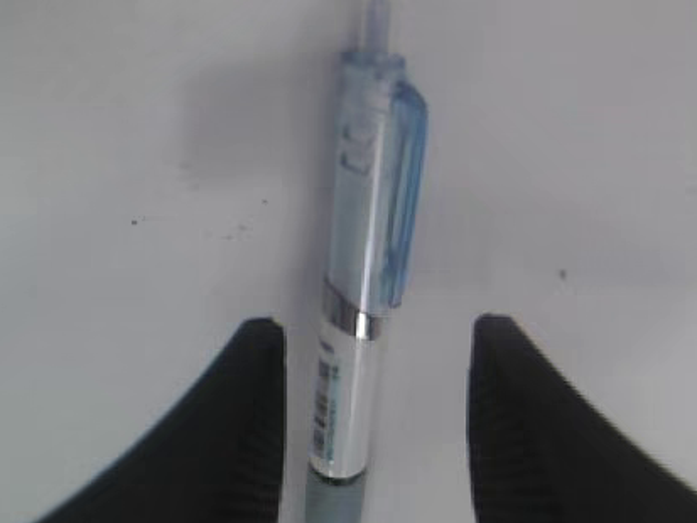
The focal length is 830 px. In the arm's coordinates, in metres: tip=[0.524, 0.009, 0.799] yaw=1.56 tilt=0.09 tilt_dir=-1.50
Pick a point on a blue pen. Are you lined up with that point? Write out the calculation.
Blue pen: pixel (365, 272)
Where the gripper would land: (389, 276)
Offset right in the image ≈ -0.004 m
Offset up in the image ≈ 0.001 m
Image right, in the arm's axes = (cos(yaw), sin(yaw)) = (cos(1.56), sin(1.56)) = (0.011, 1.000)
Image up, in the arm's axes = (-sin(yaw), cos(yaw)) = (-1.000, 0.011)
Move = offset right * image right + offset up * image up = -0.004 * (0.011, 1.000) + 0.001 * (-1.000, 0.011) = (-0.001, -0.004) m
New position = tip + move = (0.524, 0.009) + (-0.001, -0.004) = (0.523, 0.005) m
Length of the move = sqrt((-0.001)^2 + (-0.004)^2) = 0.004 m
Lined up (within 0.02 m)? 0.004 < 0.02, so yes
